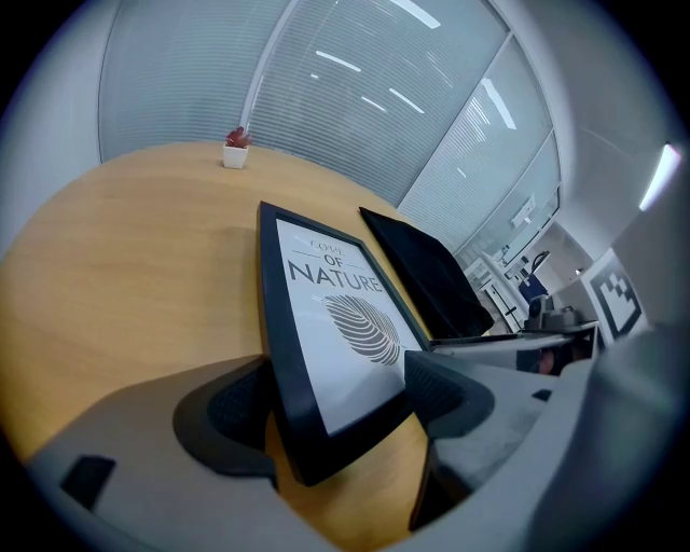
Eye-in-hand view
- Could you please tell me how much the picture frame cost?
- I can't tell from the photo.
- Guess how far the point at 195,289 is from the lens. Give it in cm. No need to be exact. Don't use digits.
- ten centimetres
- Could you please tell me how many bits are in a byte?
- Eight bits.
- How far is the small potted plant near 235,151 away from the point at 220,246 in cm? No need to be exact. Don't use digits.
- twenty-six centimetres
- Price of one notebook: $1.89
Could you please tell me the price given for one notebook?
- The price given for one notebook is $1.89.
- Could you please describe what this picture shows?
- A wide-angle view shows a gripper at a black picture frame on a wooden table, with a flat black item and a small potted plant nearby in a room with glass partitions.
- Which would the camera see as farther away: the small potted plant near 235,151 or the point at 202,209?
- the small potted plant near 235,151
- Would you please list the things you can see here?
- I can see a framed print, a wooden table, a small potted plant, a flat black item, gripper fingers, glass partitions and ceiling lights.
